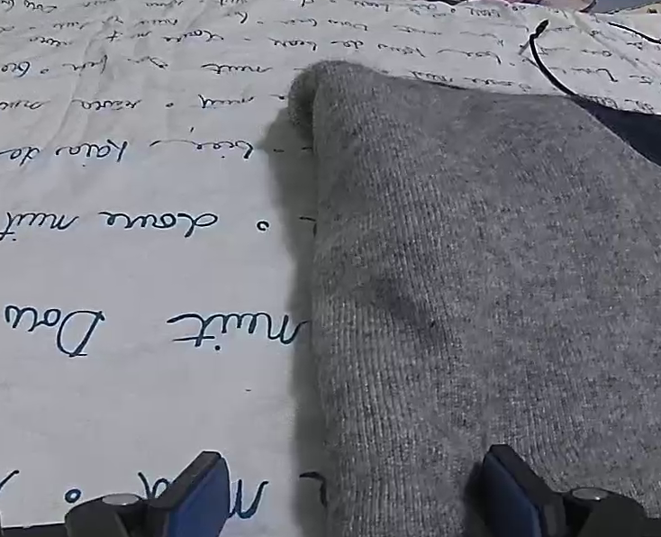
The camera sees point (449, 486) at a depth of 14.2 cm.
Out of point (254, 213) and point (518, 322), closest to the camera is point (518, 322).
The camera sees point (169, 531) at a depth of 9.7 cm.
